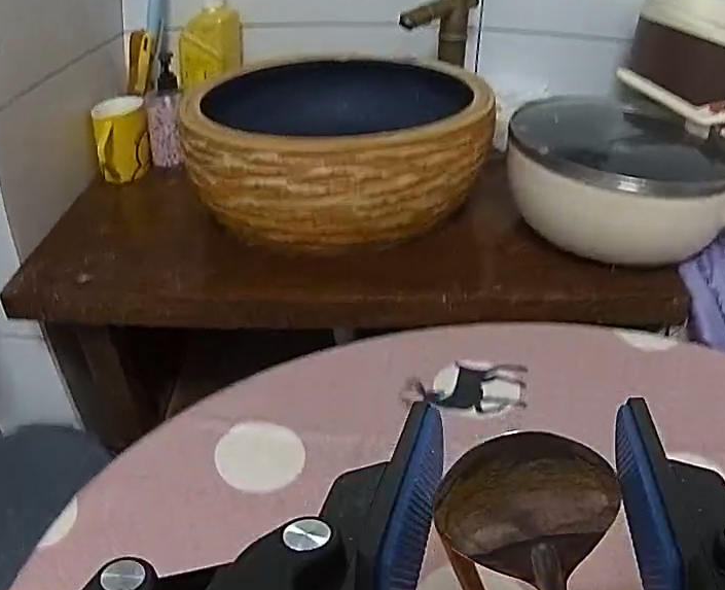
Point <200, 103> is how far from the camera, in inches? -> That's 28.2 inches.
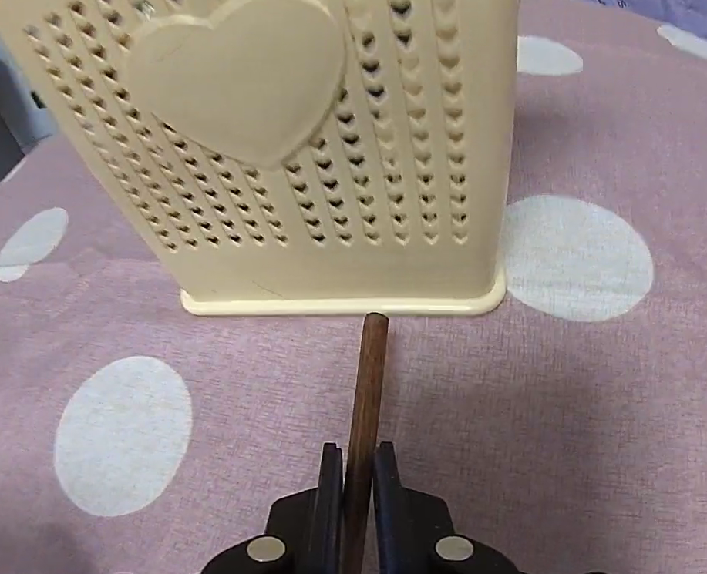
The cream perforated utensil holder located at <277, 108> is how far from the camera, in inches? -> That's 4.4 inches.
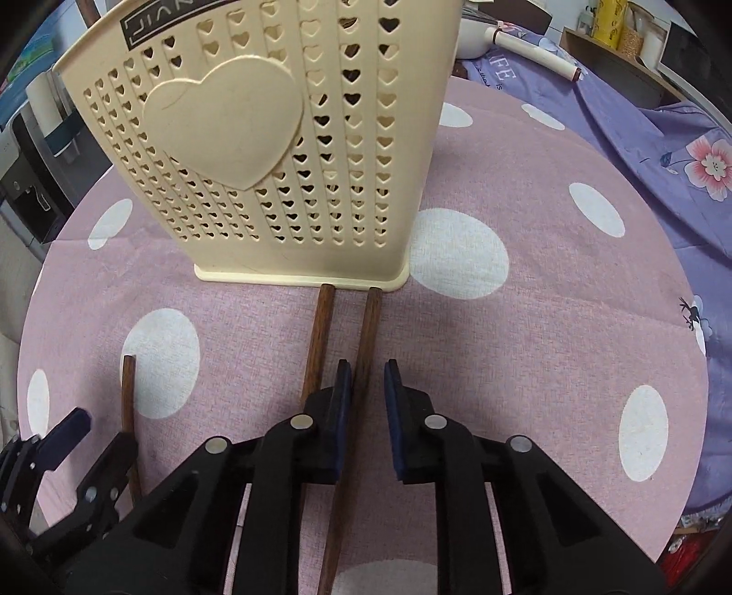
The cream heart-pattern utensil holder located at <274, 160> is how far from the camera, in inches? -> That's 3.1 inches.
